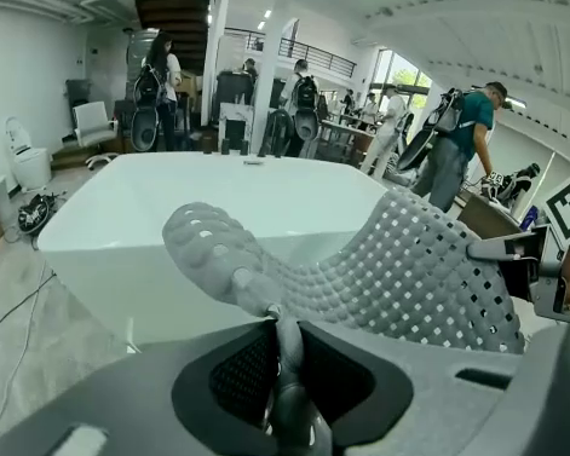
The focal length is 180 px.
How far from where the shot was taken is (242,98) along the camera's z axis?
2.418 metres

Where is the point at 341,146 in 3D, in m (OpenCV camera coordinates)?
(1.178, -1.706, 3.564)

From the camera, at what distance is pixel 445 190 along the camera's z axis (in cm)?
116.0

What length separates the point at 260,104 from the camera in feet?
8.630

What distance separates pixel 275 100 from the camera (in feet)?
8.793

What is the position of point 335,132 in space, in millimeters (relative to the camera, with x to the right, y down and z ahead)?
(965, -1848, 3235)

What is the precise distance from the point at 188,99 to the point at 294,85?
56.61 inches

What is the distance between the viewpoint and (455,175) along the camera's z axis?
1078mm

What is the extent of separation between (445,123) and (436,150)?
0.231 m

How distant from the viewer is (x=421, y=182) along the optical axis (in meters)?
1.443

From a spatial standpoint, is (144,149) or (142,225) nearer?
(142,225)

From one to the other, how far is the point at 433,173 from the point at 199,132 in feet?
10.090

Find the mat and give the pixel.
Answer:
(410,280)

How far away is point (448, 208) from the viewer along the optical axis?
3.928ft

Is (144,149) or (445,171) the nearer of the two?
(445,171)

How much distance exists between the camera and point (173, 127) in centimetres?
178.0

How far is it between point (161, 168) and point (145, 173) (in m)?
0.077
